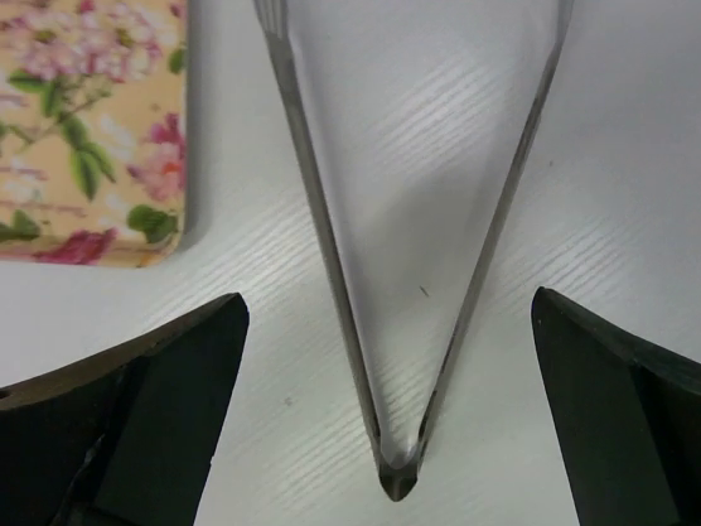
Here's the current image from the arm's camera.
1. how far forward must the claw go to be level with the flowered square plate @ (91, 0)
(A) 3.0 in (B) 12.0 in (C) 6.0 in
(C)
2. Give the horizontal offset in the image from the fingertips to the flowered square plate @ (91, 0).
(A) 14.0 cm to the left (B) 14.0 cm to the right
(A)
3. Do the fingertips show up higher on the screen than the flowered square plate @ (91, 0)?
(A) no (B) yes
(A)
